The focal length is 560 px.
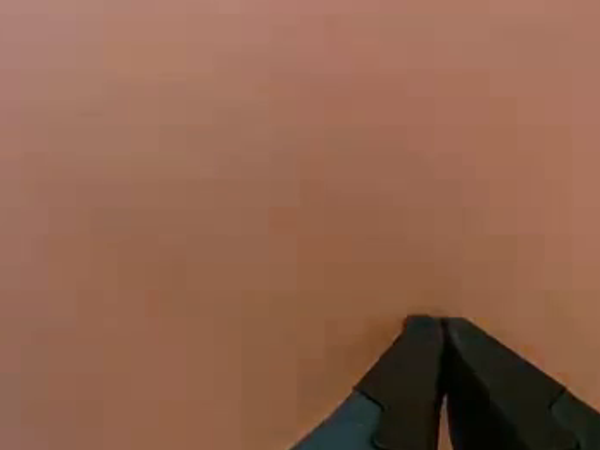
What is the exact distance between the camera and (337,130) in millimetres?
100

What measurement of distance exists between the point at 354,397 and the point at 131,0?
72 mm

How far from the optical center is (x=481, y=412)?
71 millimetres

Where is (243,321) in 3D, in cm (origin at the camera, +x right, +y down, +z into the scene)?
(-1.0, 1.8, 10.4)

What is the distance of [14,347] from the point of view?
0.10 m

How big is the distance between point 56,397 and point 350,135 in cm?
7.1

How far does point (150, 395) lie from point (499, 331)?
66 millimetres

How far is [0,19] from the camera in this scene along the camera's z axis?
0.315ft

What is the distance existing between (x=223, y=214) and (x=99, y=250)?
2.2 cm

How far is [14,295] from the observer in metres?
0.10

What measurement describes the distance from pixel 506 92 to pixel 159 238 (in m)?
0.07

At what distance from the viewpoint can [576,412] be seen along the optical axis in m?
0.06

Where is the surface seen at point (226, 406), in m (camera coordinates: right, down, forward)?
(-0.013, 0.034, 0.106)

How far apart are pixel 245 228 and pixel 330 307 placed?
21 millimetres

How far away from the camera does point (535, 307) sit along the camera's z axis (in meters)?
0.10

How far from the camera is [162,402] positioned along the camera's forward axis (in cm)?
10.6

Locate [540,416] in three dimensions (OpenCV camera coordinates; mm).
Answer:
(28, 23, 62)

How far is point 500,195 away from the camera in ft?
0.33
